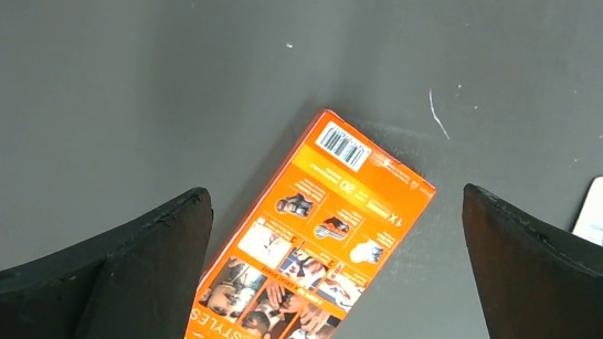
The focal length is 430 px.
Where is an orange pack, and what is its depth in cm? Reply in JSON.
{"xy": [340, 202], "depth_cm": 29.3}
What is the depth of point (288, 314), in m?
0.297
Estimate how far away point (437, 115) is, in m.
0.324
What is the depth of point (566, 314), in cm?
8.1
